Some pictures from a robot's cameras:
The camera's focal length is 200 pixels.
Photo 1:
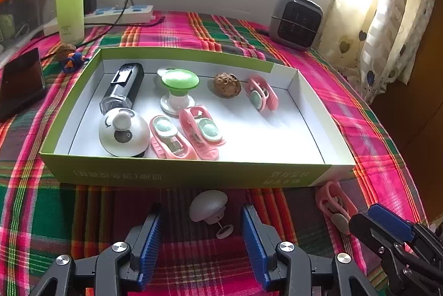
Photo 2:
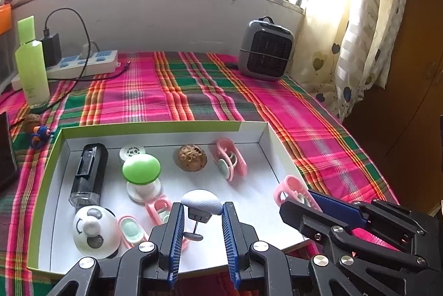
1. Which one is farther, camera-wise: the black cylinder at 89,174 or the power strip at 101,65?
The more distant is the power strip.
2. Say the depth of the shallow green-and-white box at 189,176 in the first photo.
122 millimetres from the camera.
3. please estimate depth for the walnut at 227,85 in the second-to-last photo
About 188 millimetres from the camera.
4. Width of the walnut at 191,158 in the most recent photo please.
It's about 31 millimetres across.
